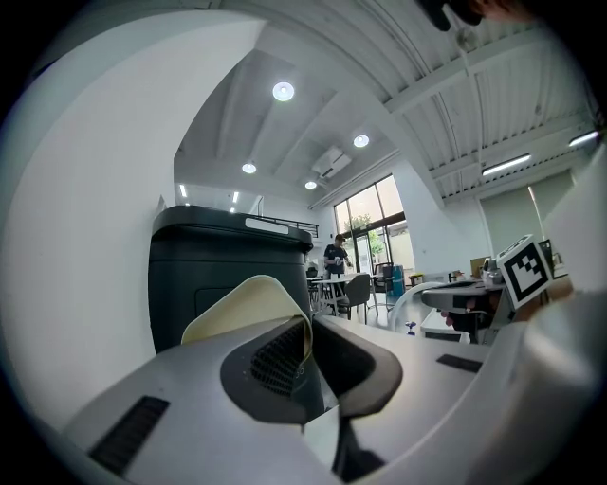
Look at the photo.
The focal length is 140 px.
Question: I'd like to know which is nearer the camera: the spot at pixel x=371, y=320 or the spot at pixel x=325, y=128.
Answer: the spot at pixel x=371, y=320

Question: Find the black bin. Give the pixel, then the depth in feet.
Answer: x=223, y=270, 1 ft

